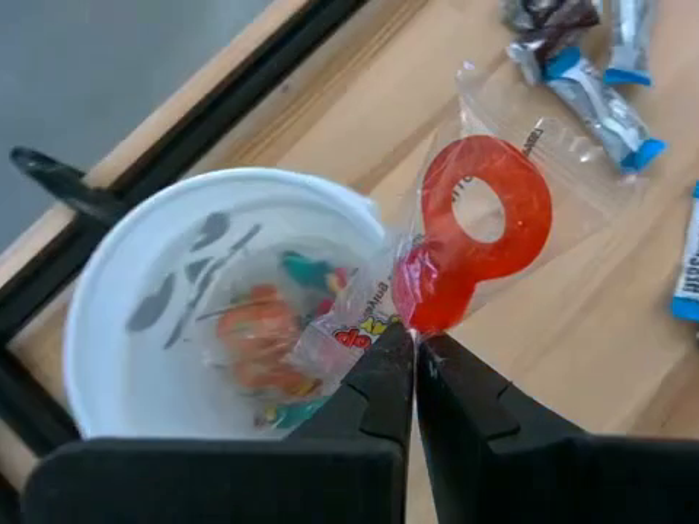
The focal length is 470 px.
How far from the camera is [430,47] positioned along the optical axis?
0.318m

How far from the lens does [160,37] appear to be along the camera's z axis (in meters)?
1.221

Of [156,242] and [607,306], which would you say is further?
[607,306]

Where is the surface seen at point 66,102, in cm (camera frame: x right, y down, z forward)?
(-70.8, -40.0, 121.2)

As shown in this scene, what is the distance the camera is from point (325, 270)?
0.262 m

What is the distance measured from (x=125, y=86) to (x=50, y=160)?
105.7 centimetres

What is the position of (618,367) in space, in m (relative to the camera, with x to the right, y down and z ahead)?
(0.176, 0.069, 0.297)

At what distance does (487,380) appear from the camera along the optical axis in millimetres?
75

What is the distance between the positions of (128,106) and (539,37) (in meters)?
1.153

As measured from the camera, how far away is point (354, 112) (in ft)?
1.037

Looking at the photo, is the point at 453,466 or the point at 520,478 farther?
the point at 453,466

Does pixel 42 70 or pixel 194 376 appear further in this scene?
pixel 42 70

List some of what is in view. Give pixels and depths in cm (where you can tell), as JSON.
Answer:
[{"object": "white basket", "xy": [217, 313], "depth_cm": 27.5}, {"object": "red ring-shaped candy", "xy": [487, 219]}]

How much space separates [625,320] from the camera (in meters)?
0.300

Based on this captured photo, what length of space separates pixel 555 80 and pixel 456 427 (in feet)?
0.981

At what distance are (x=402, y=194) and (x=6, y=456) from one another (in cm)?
29.9

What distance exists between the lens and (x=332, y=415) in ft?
0.211

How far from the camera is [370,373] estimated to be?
0.077 m
